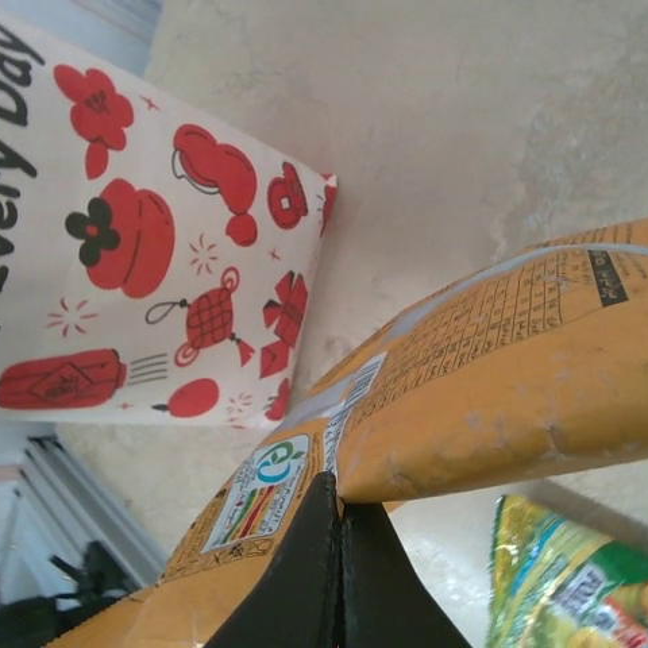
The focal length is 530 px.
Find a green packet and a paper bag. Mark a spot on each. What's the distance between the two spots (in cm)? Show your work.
Green packet: at (571, 587), depth ≈ 25.3 cm
Paper bag: at (120, 249), depth ≈ 25.5 cm
Offset across the image ≈ 27.1 cm
Depth offset = 25.5 − 25.3 = 0.2 cm
Straight-line distance = √(offset across the image² + depth offset²) = √(27.1² + 0.2²) = 27.1 cm
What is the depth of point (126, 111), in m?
0.259
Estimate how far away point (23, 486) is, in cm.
71.3
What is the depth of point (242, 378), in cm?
34.9
